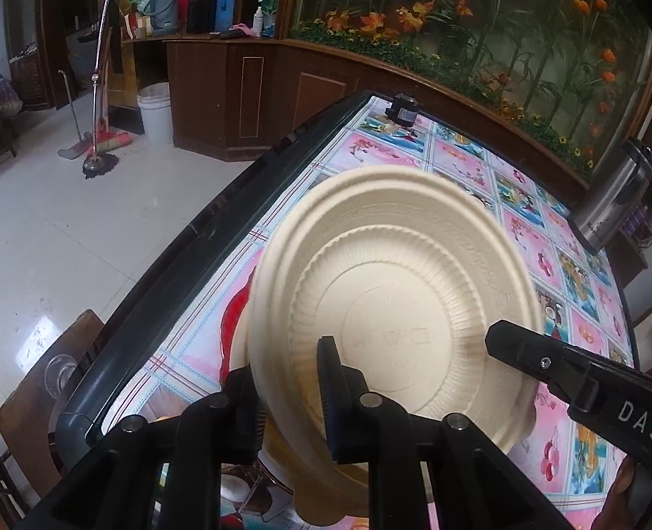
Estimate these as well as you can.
Q: The point at column 188, row 265 or the point at column 491, row 199, farther from camera? Answer in a sentence.
A: Given the point at column 188, row 265 and the point at column 491, row 199, the farther one from the lens is the point at column 491, row 199.
Q: Roughly how far is the point at column 188, row 265 from the point at column 318, row 317 in the actual scene? A rough figure will do. Answer in a sentence.
A: The straight-line distance between the point at column 188, row 265 and the point at column 318, row 317 is 157 millimeters.
Q: Tell me by how much the point at column 200, row 342 is farther from the camera than the point at column 293, row 443. A rough figure will do. Answer in a sentence.
A: In this image, the point at column 200, row 342 is behind the point at column 293, row 443 by roughly 116 millimeters.
Q: How far do you reckon the point at column 293, row 443 is from the point at column 196, row 301? A rough figure will do. Answer in a sentence.
A: In the real scene, the point at column 293, row 443 and the point at column 196, row 301 are separated by 168 millimeters, point to point.
Q: So how far away from us is the point at column 196, row 301 in this picture? A rough figure will do. Answer in a sentence.
A: The camera sees the point at column 196, row 301 at a depth of 215 millimeters.
